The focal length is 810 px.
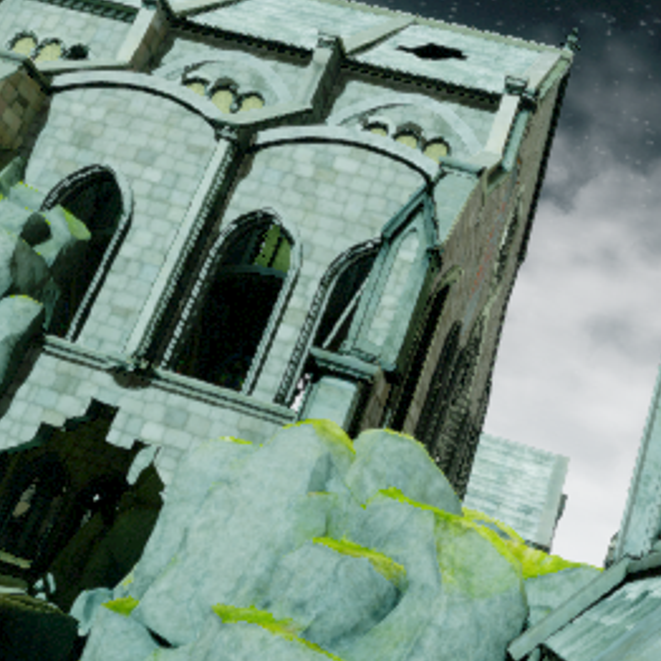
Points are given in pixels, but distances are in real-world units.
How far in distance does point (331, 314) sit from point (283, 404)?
46.3 feet

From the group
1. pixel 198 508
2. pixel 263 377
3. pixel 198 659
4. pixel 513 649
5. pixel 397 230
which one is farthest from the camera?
pixel 263 377

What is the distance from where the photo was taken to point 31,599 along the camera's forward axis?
28.6 meters

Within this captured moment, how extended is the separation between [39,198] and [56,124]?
2.20 m

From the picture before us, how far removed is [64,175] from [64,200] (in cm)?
69

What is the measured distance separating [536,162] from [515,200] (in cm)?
418

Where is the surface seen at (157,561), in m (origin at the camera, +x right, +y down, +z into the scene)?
(-2.49, 3.47, 12.72)

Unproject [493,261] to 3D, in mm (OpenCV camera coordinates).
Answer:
(5337, -2247, 25439)

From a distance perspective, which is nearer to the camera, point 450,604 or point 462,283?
point 450,604

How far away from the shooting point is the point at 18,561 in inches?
1474

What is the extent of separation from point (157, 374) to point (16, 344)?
3.18 meters

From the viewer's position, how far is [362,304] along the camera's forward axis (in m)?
13.8

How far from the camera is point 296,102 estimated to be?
24.0 metres

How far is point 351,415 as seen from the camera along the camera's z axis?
43.1 ft

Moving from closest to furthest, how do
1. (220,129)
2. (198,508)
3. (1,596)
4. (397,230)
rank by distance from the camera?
1. (198,508)
2. (397,230)
3. (220,129)
4. (1,596)

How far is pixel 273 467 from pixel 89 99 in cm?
1394

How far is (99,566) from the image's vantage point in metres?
31.3

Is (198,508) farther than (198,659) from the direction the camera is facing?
Yes

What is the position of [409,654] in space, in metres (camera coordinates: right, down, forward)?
(0.99, 3.83, 9.51)

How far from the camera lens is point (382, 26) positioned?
29.0m

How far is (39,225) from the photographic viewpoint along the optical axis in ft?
68.0

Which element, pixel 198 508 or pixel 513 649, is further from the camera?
pixel 198 508

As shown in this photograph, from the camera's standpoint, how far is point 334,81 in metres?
25.2
